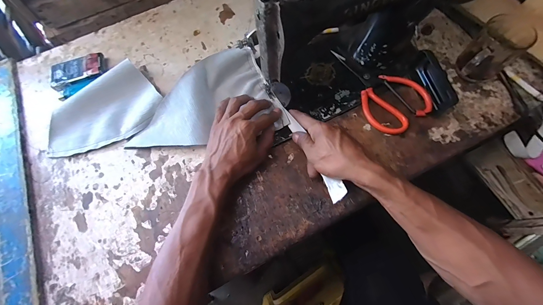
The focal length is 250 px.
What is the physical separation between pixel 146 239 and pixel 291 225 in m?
0.22

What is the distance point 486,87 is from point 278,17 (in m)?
0.41

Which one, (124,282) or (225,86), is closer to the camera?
(124,282)

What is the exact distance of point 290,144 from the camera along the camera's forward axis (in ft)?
1.38

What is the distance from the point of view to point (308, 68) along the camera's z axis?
0.48 metres

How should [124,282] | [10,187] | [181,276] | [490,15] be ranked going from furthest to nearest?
[490,15] > [10,187] > [124,282] > [181,276]

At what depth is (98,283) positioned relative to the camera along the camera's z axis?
1.151ft

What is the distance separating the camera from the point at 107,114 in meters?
0.46

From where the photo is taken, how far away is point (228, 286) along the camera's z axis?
97.1 cm

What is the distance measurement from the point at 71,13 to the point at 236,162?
573 mm

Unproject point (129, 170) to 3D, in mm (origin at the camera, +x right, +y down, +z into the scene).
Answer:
(-239, 31, 418)

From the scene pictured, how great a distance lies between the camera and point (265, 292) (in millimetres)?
932

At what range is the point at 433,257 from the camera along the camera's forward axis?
0.998ft

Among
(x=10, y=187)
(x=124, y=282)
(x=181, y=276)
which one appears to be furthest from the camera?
(x=10, y=187)

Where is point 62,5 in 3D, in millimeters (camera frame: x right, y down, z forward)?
(-467, -328, 558)

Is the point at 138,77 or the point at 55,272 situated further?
the point at 138,77

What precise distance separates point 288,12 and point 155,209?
33.8 centimetres

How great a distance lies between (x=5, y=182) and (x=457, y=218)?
0.66 m

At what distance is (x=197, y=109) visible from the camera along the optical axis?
0.43 metres

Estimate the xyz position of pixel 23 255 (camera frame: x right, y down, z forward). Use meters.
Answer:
(-0.363, 0.151, 0.364)

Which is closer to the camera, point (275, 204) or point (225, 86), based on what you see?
point (275, 204)

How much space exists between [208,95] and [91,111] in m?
0.22

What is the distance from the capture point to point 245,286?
0.96m
